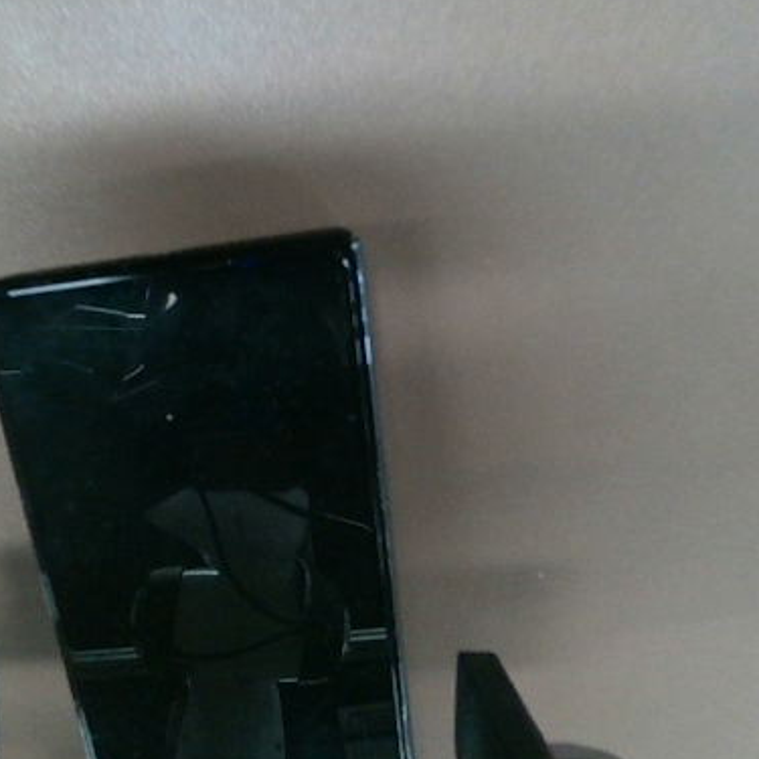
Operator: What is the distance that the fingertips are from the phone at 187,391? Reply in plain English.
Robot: The separation between the fingertips and the phone at 187,391 measures 6.3 cm.
